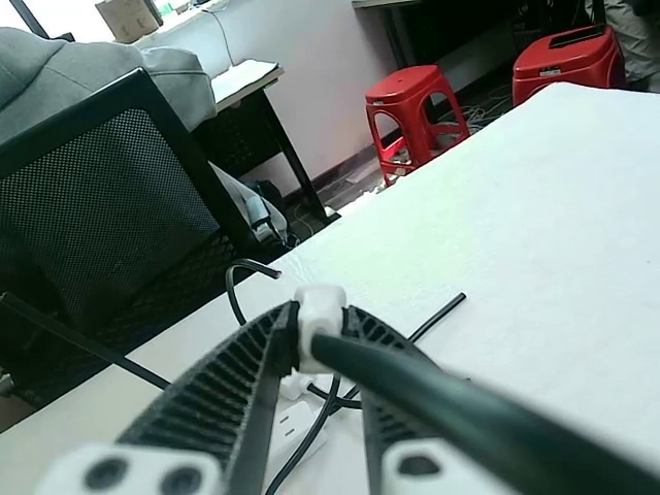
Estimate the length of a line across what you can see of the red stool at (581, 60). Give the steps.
True span ~ 30.8 cm
Edge pixels: (513, 72), (621, 54)
Apparent span = sqrt((621 - 513)**2 + (72 - 54)**2) = 109 px
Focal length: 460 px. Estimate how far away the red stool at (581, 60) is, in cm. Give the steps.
Depth = focal length * true span / apparent span = 460 * 30.8 / 109 = 130.0 cm
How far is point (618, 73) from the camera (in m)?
1.329
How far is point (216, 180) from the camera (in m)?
0.742
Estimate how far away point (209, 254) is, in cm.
79.7
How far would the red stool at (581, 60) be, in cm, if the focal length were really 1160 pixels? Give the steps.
Depth = focal length * true span / apparent span = 1160 * 30.8 / 109 = 327.8 cm
